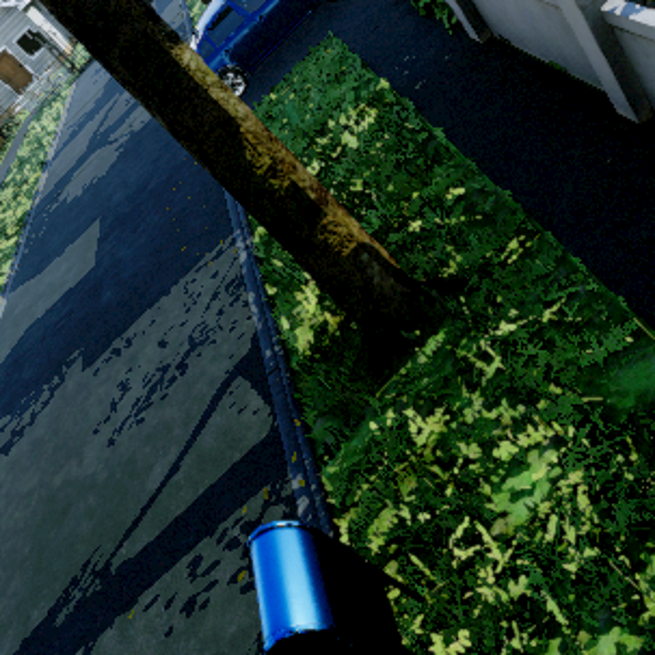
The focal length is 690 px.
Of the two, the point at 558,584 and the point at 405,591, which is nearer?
the point at 558,584

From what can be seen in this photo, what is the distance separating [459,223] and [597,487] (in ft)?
9.97

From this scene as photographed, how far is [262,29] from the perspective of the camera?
43.7 feet

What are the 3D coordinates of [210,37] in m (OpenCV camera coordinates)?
(-2.48, -6.23, 14.63)

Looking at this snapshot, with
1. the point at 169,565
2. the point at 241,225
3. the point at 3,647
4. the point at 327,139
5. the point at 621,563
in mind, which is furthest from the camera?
the point at 241,225

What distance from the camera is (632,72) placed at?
5488mm

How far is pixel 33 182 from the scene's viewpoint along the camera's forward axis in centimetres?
2364

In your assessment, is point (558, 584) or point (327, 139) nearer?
point (558, 584)

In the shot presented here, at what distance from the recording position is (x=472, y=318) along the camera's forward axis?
5.79 meters

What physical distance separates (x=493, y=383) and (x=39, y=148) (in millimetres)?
26488

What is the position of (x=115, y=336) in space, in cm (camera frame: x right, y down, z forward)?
(-328, 11, 1084)

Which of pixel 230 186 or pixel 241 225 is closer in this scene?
pixel 230 186

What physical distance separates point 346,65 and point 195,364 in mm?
5587

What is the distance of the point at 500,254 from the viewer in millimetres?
5814

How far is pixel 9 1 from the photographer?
37.4 metres

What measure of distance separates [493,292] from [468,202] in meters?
1.38

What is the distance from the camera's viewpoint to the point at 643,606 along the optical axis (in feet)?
12.1

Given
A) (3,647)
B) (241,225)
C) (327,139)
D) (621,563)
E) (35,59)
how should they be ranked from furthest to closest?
(35,59), (241,225), (327,139), (3,647), (621,563)

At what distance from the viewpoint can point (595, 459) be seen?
4336mm

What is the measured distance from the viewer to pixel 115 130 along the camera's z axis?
20085 millimetres

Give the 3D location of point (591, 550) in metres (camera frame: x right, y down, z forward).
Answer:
(1.52, 1.27, 4.00)

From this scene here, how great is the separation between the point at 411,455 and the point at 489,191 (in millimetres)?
2782

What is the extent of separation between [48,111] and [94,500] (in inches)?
1109
